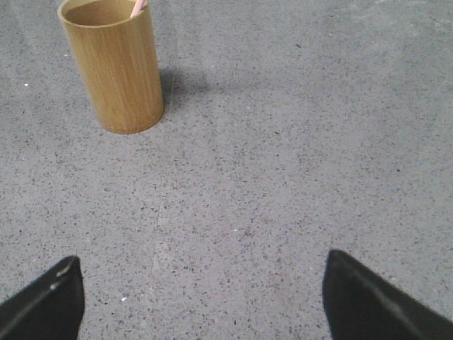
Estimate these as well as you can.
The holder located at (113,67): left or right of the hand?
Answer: Pretty sure it's left.
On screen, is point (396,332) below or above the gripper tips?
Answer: In the image, point (396,332) is below the gripper tips.
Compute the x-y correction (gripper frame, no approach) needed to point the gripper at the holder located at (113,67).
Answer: The gripper should go 0.089 metres left and 0.040 metres up.
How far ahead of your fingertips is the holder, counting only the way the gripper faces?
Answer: I'd say 0.278 metres.
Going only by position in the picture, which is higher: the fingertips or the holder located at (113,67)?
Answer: In the picture, the holder located at (113,67) appears higher than the fingertips.
